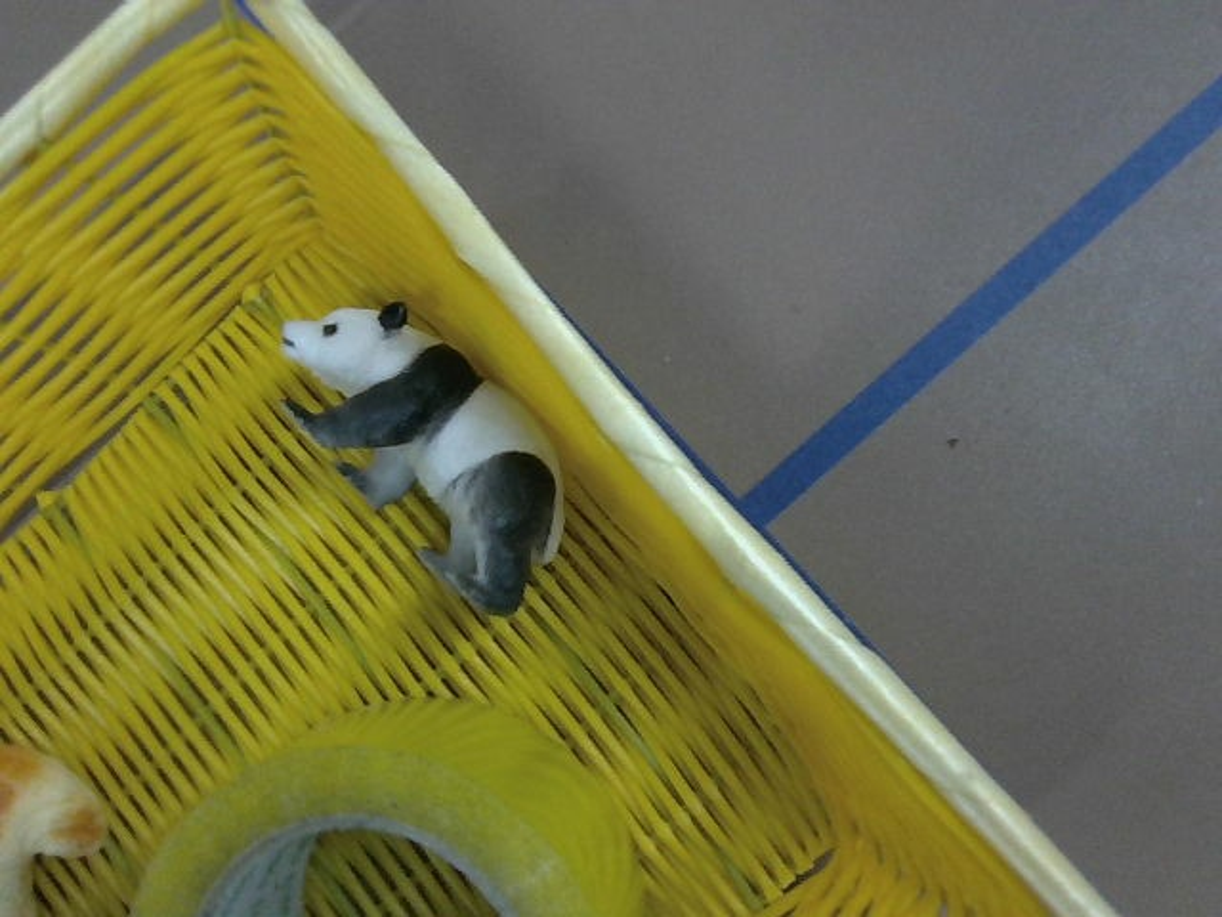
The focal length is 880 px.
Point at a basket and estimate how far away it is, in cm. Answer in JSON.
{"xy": [210, 600], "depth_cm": 24.5}
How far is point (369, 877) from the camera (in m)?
0.24
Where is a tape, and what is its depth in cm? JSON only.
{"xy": [451, 774], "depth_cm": 18.9}
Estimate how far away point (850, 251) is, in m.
0.24
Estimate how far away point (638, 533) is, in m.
0.21
